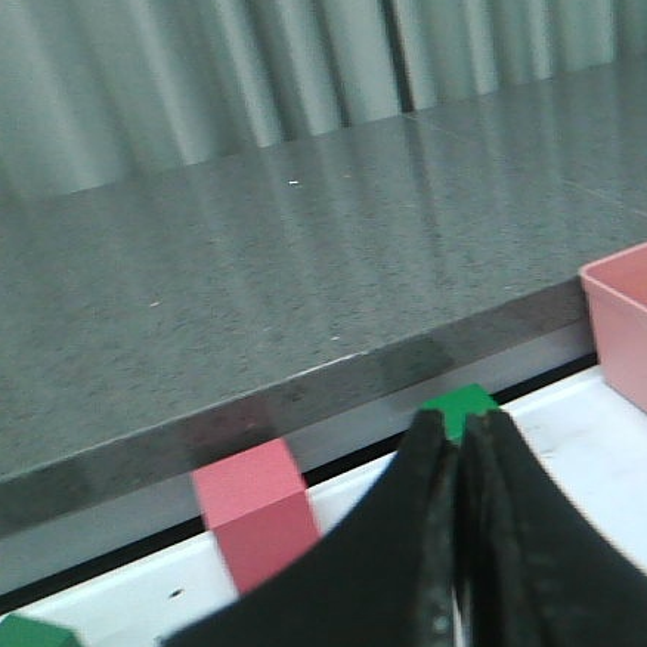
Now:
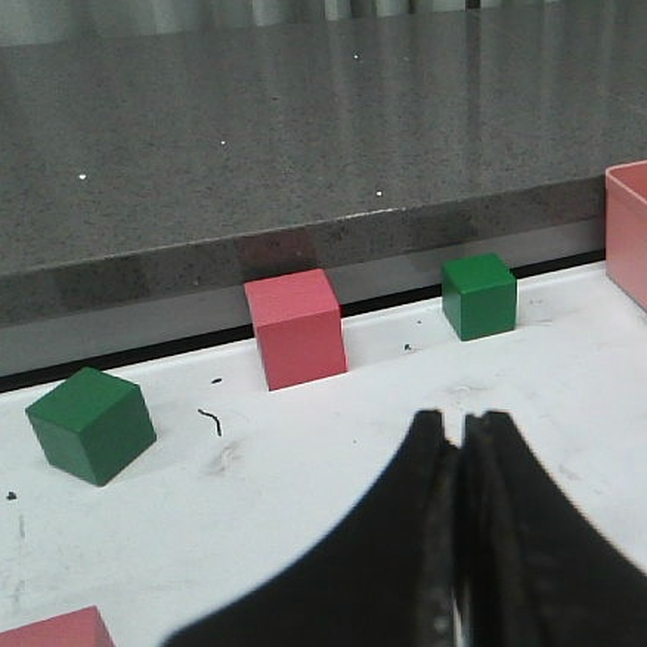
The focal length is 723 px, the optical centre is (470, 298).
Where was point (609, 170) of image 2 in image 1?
[584, 270]
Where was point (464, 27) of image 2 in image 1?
[403, 133]
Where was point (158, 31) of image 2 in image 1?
[81, 187]
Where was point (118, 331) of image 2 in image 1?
[49, 556]
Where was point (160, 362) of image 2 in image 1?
[103, 580]
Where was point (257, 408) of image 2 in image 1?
hidden
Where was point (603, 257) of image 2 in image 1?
[596, 361]
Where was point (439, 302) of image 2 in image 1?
hidden
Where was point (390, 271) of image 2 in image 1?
[361, 421]
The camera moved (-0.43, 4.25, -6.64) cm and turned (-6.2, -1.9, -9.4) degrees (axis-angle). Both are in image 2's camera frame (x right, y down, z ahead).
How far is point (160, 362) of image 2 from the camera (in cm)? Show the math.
Same point in image 1: (103, 580)
Lens distortion: small
Corrected for the turn = (103, 580) rotated by (6.2, 1.9, 9.4) degrees = (110, 432)
Parallax in y = 432 - 362 = 70 px
Pixels from centre = 432 - 298 = 134 px
Depth = (focal length × move down - pixels from centre × move ahead) / parallax = (723 × 4.25 - 134 × (-6.64)) / 70 = (3072.75 - (-889.76)) / 70 = 3962.51 / 70 = 56.6 cm
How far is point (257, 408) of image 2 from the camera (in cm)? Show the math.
Same point in image 1: hidden, so can't triangulate
Depth ≈ 52.1 cm
